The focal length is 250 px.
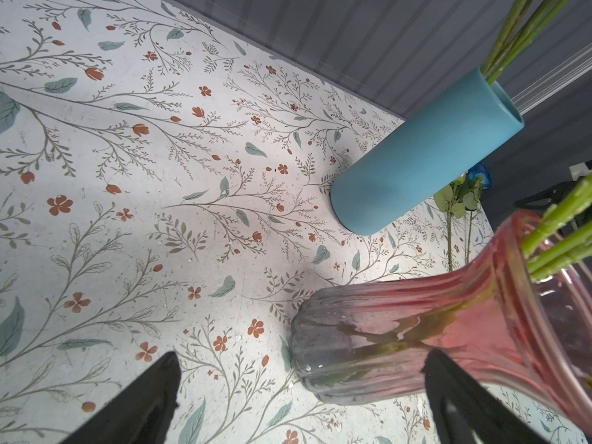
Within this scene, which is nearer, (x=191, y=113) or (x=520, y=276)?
(x=520, y=276)

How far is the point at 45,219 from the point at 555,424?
30.72 inches

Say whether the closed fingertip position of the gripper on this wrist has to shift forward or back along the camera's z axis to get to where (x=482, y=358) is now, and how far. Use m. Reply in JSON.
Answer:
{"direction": "forward", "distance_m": 0.023}

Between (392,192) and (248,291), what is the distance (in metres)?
0.199

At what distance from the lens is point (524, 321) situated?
9.5 cm

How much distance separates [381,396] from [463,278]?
4.35 inches

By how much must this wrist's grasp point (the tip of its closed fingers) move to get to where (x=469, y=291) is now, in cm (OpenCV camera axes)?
(8.7, -1.7, 3.1)

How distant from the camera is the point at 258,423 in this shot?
220 millimetres

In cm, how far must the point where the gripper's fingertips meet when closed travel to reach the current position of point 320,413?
20.2

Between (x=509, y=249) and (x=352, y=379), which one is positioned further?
(x=352, y=379)

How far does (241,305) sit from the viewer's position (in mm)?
253

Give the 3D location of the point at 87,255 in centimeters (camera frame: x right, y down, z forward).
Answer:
(-17.1, 2.6, 20.9)

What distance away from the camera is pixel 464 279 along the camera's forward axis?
0.136 meters

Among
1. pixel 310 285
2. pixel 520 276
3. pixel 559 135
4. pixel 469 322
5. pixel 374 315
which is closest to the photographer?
pixel 520 276

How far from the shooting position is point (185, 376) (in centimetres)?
20.9

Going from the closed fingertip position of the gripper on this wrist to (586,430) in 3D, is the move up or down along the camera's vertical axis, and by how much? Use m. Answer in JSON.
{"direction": "down", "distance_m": 0.022}

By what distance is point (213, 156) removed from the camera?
0.307m

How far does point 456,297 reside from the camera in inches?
5.36

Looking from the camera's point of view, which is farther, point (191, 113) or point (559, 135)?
point (559, 135)

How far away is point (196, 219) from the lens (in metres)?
0.266

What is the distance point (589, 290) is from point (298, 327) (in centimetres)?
20.9

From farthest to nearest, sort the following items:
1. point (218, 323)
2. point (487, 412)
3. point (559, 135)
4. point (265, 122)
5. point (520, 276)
point (559, 135), point (265, 122), point (218, 323), point (520, 276), point (487, 412)

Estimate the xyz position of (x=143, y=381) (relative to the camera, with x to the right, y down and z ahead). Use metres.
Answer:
(-0.047, 0.046, 0.078)

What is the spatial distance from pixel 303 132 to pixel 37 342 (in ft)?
1.220

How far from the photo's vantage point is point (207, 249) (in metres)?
0.258

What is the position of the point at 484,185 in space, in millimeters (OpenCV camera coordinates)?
(466, -84, 601)

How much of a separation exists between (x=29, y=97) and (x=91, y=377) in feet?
0.785
